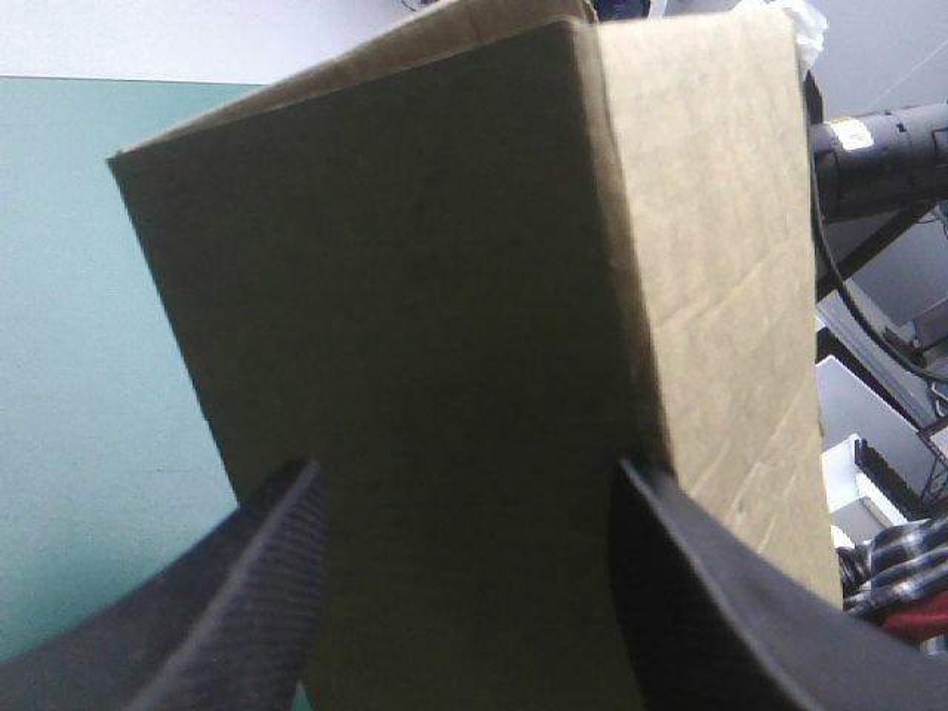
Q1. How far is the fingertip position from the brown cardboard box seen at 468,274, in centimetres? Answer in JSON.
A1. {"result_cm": 3.9}

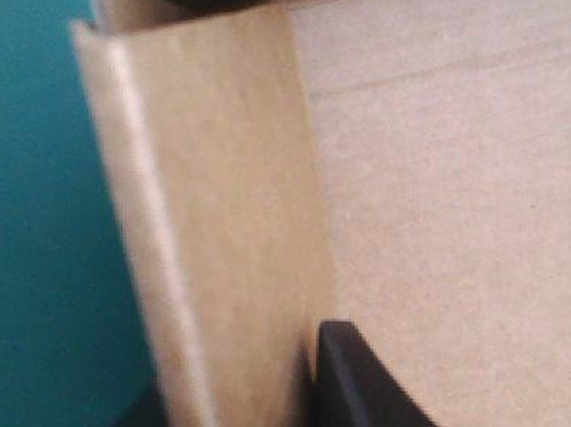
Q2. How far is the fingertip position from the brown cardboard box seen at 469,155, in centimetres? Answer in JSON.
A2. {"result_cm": 6.8}

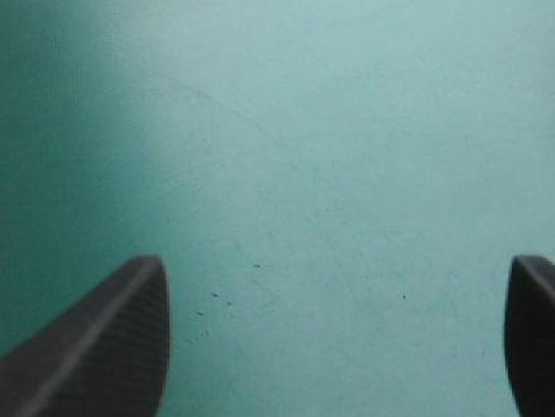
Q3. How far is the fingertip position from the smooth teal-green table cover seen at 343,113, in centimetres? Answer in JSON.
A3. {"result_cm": 37.7}

